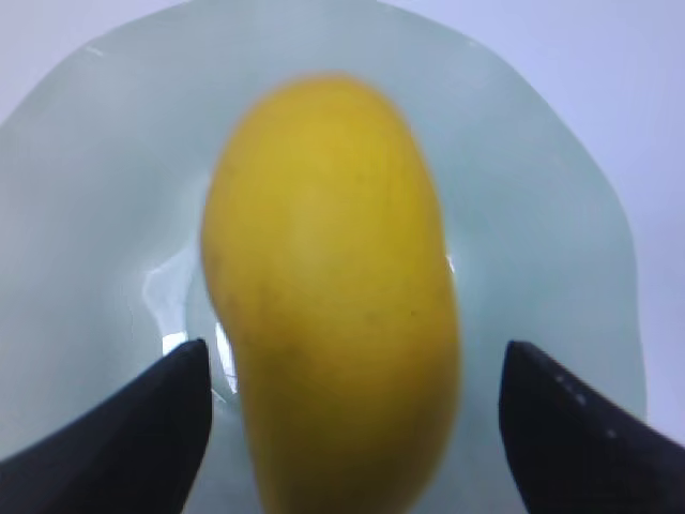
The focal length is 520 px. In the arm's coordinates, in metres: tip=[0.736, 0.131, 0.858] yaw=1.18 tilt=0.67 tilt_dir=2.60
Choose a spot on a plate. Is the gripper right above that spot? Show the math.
Plate: pixel (535, 193)
Where the gripper would land: (325, 395)
Error right in the picture ≈ 0.068 m
Error up in the picture ≈ 0.066 m
Picture right, in the arm's axes = (cos(yaw), sin(yaw)) = (cos(1.18), sin(1.18)) = (0.381, 0.925)
Picture up, in the arm's axes = (-sin(yaw), cos(yaw)) = (-0.925, 0.381)
Move = error right × picture right + error up × picture up = 0.068 × (0.381, 0.925) + 0.066 × (-0.925, 0.381) = (-0.035, 0.088) m
New position = tip + move = (0.736, 0.131) + (-0.035, 0.088) = (0.701, 0.219) m
Length of the move = √((-0.035)² + 0.088²) = 0.095 m
Lined up (within 0.02 m)? 0.095 ≥ 0.02, so no
